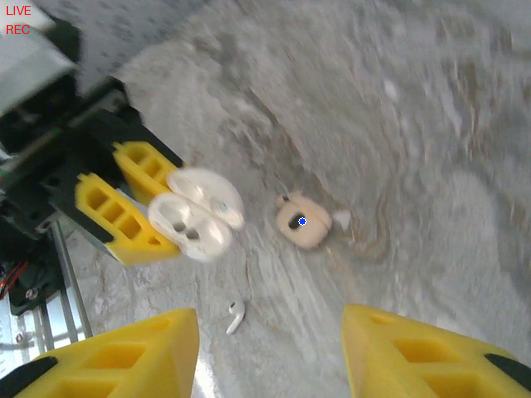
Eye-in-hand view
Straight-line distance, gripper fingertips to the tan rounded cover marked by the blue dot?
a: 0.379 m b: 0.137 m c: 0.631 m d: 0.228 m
d
